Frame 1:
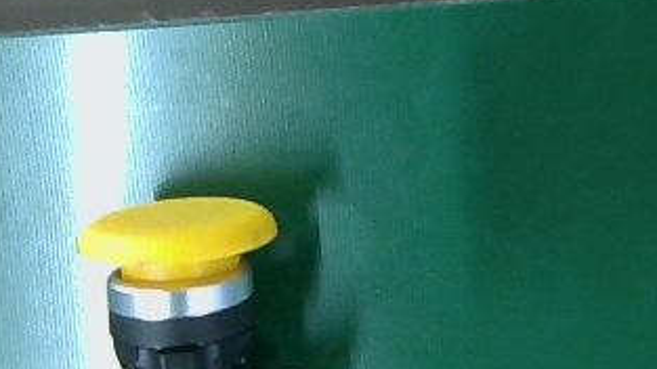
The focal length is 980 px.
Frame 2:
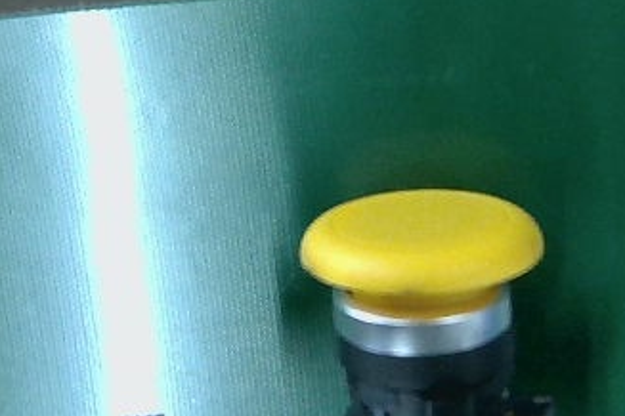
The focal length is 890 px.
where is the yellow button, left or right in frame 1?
left
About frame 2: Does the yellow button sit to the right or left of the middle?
right
